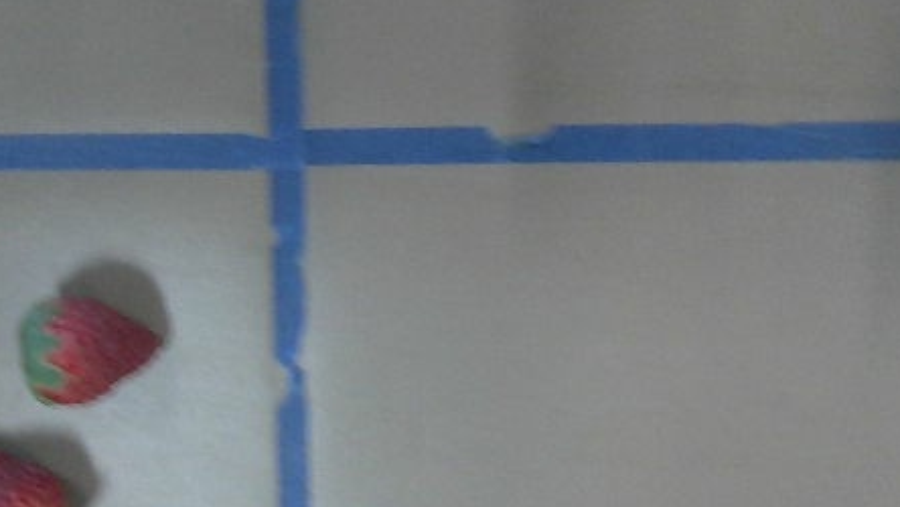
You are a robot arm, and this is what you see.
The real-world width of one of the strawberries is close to 0.031 m.
